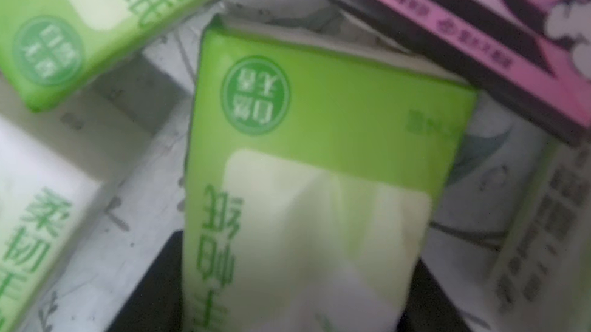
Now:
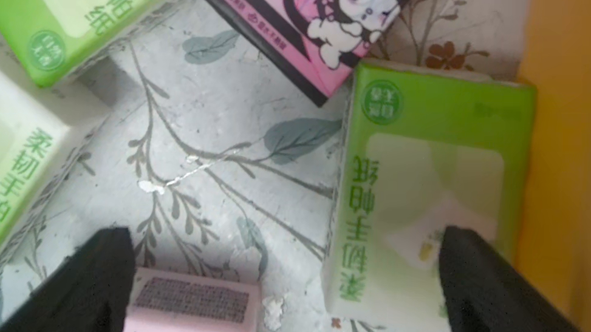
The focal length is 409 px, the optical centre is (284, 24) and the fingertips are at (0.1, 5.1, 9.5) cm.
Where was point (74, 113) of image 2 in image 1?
[104, 158]
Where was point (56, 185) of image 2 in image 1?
[69, 251]
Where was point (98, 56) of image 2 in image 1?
[131, 55]
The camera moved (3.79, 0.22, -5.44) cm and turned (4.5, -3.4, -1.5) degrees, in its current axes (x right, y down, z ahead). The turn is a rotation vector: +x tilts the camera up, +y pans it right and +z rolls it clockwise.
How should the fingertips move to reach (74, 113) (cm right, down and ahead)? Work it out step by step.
In image 1: (104, 158)
Lens distortion: small
With the camera's turn undone = (104, 158) rotated by (-4.5, 3.4, 1.5) degrees = (124, 186)
Disparity in y = 186 - 113 = 73 px
Pixels from centre = 186 - 24 = 162 px
Depth = (focal length × move down - pixels from centre × move ahead) / disparity = (409 × 0.22 - 162 × (-5.44)) / 73 = (89.98 - (-881.28)) / 73 = 971.26 / 73 = 13.3 cm
Right of the camera ≈ -6.9 cm
Down from the camera ≈ 2.7 cm
Offset = (right, down, depth) - fingertips = (-6.9, 2.7, 13.3) - (0.1, 5.1, 9.5) = (-7.0, -2.4, 3.8) cm
Between the fingers? no
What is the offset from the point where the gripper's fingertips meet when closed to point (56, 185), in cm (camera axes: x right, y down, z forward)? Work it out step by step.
In image 1: (69, 251)
Lens distortion: small
With the camera's turn undone = (69, 251) rotated by (-4.5, 3.4, 1.5) degrees = (84, 282)
Disparity in y = 282 - 185 = 97 px
Pixels from centre = 282 - 24 = 258 px
Depth = (focal length × move down - pixels from centre × move ahead) / disparity = (409 × 0.22 - 258 × (-5.44)) / 97 = (89.98 - (-1403.52)) / 97 = 1493.5 / 97 = 15.4 cm
Right of the camera ≈ -8.6 cm
Down from the camera ≈ 5.7 cm
Offset = (right, down, depth) - fingertips = (-8.6, 5.7, 15.4) - (0.1, 5.1, 9.5) = (-8.7, 0.6, 5.9) cm
Between the fingers? no
